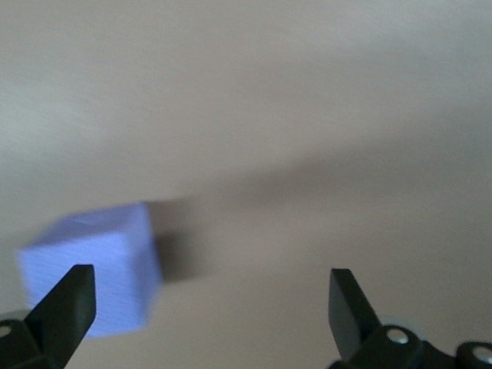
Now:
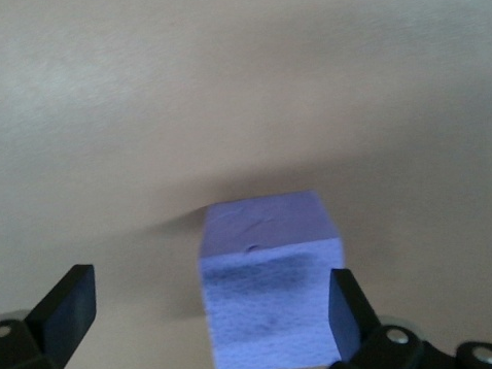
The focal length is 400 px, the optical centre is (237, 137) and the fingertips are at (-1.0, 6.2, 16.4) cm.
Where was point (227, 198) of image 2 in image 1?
[76, 210]
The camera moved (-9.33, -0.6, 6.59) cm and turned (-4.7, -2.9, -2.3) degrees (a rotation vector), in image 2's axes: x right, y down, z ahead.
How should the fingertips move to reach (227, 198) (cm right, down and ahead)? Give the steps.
In image 1: (76, 210)
Lens distortion: small
With the camera's turn undone = (76, 210) rotated by (4.7, 2.9, 2.3) degrees = (99, 170)
Parallax in x = 99 − 227 = -128 px
Pixels from centre = 99 − 237 = -138 px
Depth = (focal length × move right − pixels from centre × move ahead) / parallax = (400 × (-9.33) − (-138) × 6.59) / (-128) = (-3732 − (-909.42)) / (-128) = -2822.58 / (-128) = 22.1 cm
Right of the camera = (x − centre x) × depth / focal length = (227 − 237) × 22.1 / 400 = -0.6 cm
Down from the camera = (y − centre y) × depth / focal length = (198 − 137) × 22.1 / 400 = 3.4 cm
Offset = (right, down, depth) − fingertips = (-0.6, 3.4, 22.1) − (-1.0, 6.2, 16.4) = (0.4, -2.8, 5.7) cm
Would the fingertips close on that exact spot? no
